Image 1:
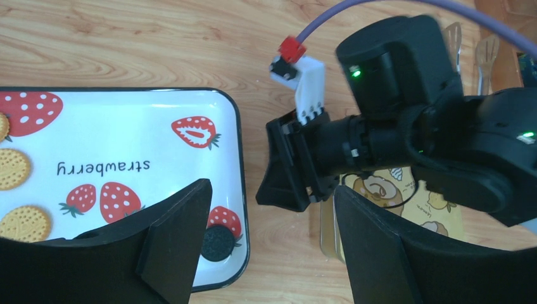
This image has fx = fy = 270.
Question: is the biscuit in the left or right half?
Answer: left

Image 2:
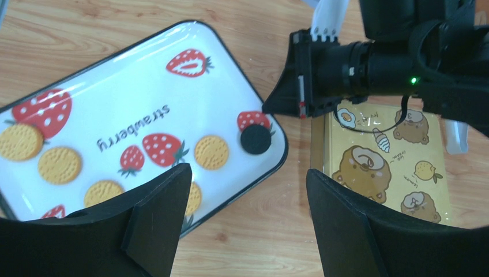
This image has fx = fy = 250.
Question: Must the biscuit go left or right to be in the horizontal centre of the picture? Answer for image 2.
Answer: right

